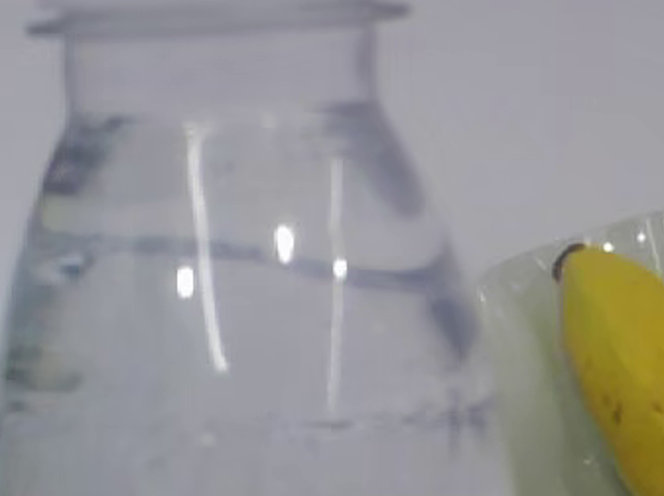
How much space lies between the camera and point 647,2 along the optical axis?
0.667m

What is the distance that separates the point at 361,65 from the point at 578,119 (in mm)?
139

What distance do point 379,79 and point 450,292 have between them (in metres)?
0.244

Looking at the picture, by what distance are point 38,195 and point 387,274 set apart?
0.573 ft

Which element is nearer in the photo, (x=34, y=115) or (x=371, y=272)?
(x=371, y=272)

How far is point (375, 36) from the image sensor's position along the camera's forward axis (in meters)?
0.637

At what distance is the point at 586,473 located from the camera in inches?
10.62

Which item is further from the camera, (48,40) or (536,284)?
(48,40)

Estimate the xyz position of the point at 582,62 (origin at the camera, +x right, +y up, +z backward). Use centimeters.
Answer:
(14.1, 10.6, -57.7)

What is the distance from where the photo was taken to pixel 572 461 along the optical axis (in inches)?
10.60

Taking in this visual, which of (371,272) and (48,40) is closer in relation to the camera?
(371,272)

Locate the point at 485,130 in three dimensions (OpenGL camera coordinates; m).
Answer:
(0.076, 0.059, -0.500)

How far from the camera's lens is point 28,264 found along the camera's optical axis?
378 mm

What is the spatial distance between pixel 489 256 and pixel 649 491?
0.155 m

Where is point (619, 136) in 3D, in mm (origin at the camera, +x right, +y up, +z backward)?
(137, 53, -487)

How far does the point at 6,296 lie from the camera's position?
1.213ft

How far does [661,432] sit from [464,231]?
17.7 cm

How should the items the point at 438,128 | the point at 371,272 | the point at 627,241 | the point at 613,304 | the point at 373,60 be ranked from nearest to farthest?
the point at 613,304, the point at 627,241, the point at 371,272, the point at 438,128, the point at 373,60

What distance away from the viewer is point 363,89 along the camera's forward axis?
21.74 inches

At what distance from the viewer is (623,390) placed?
253mm

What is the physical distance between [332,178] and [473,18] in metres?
0.266

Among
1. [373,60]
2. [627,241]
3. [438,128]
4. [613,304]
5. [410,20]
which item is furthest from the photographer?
[410,20]

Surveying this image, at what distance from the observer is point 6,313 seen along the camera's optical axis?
354 mm
